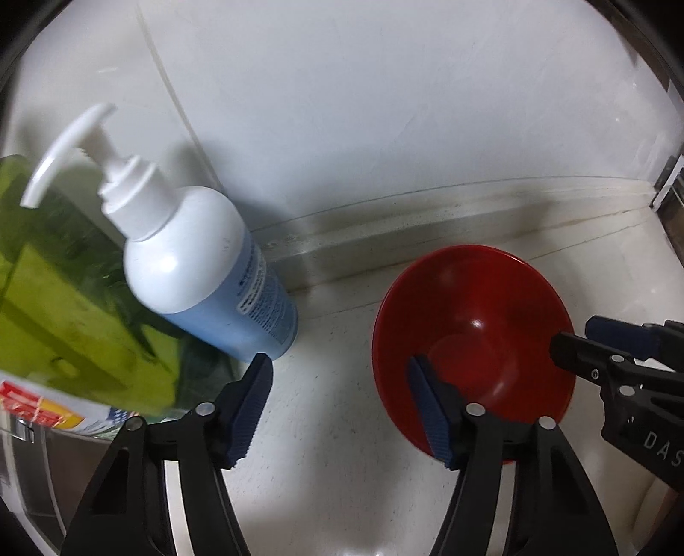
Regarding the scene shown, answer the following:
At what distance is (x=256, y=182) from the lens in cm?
13.1

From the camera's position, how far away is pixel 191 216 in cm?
7.9

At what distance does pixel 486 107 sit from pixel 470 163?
44 millimetres

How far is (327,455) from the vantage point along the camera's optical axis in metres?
0.147

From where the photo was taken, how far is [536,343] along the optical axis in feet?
0.410

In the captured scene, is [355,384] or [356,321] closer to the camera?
[355,384]

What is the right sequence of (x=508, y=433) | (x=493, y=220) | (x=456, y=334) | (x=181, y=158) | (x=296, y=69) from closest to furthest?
(x=508, y=433) < (x=296, y=69) < (x=181, y=158) < (x=456, y=334) < (x=493, y=220)

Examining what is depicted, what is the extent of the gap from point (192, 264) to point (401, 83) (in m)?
0.122

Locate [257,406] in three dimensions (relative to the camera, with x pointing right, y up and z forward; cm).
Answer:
(-3.2, -4.5, 9.2)

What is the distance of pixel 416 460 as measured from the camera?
13.8 centimetres

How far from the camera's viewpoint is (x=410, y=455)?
140 millimetres

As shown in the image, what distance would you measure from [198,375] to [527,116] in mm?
261

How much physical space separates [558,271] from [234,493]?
1.079ft

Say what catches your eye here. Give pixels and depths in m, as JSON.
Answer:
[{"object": "table", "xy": [342, 324], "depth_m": 0.189}, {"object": "pump bottle", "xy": [205, 265], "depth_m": 0.085}, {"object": "red bowl", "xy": [472, 337], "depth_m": 0.158}]

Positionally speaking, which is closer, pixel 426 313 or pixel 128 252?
pixel 128 252

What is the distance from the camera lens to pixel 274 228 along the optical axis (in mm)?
164

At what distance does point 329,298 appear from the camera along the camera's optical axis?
19.9 cm

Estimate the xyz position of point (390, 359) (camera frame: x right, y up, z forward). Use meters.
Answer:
(0.025, -0.034, 0.124)
